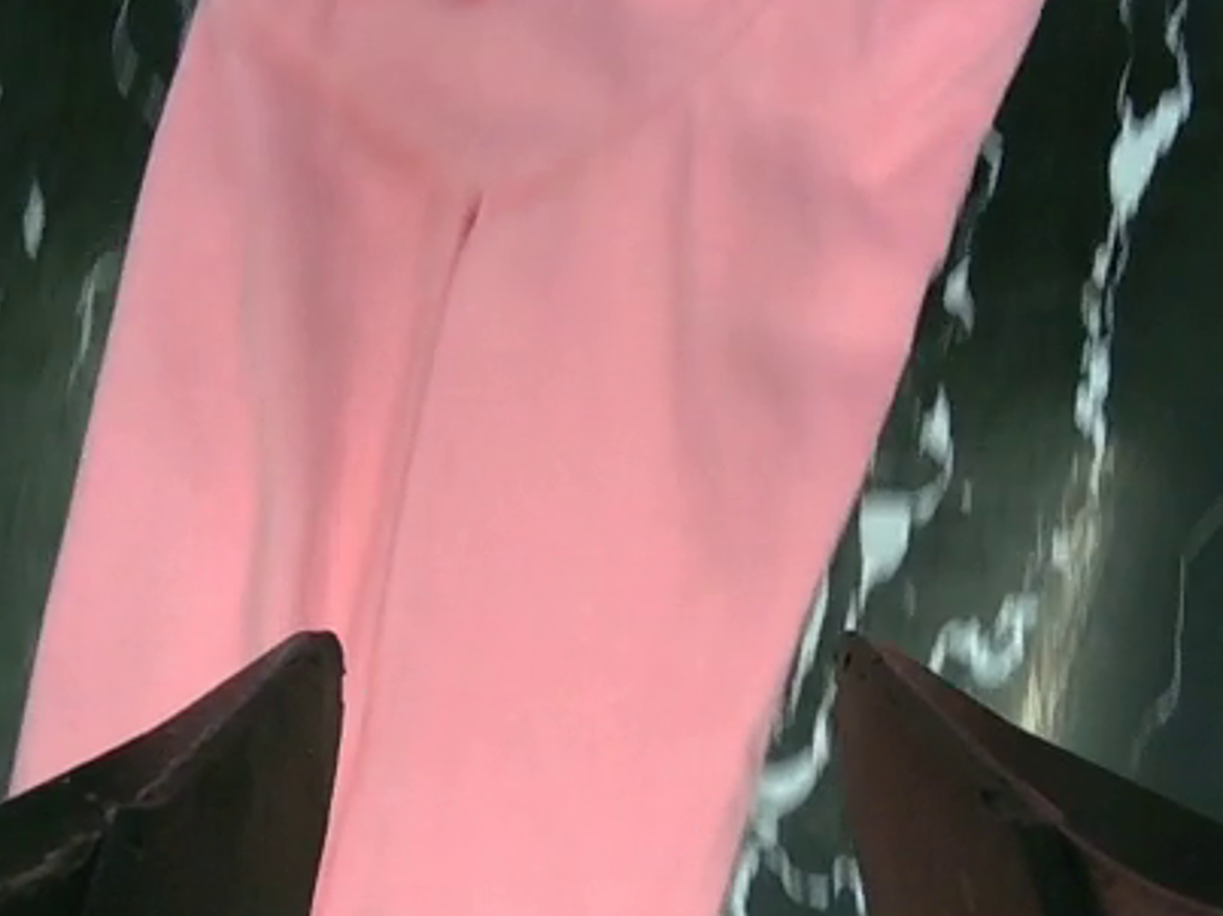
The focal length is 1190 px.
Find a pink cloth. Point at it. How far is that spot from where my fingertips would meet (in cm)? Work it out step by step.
Where the fingertips would meet: at (577, 662), depth ≈ 14.9 cm
Pink cloth: at (590, 86), depth ≈ 26.8 cm
Forward = object depth − fingertip depth = 26.8 − 14.9 = 11.9 cm
Right of the fingertips ≈ 0.1 cm
Down from the fingertips ≈ -11.4 cm
Distance = √(forward² + right² + down²) = √(11.9² + 0.1² + (-11.4)²) = 16.5 cm
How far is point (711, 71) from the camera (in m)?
0.27
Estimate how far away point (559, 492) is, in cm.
28.7
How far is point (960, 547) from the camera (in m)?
0.30
